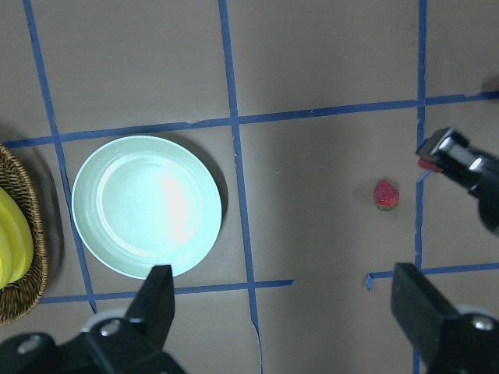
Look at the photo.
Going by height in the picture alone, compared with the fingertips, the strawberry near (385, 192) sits higher.
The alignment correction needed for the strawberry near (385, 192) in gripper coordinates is 14.8 cm right and 3.5 cm down.
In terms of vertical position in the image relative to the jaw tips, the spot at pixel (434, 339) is further down.
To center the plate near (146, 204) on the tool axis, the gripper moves 16.7 cm left and 5.6 cm down.
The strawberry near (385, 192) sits 34.6 cm from the gripper's fingertips.
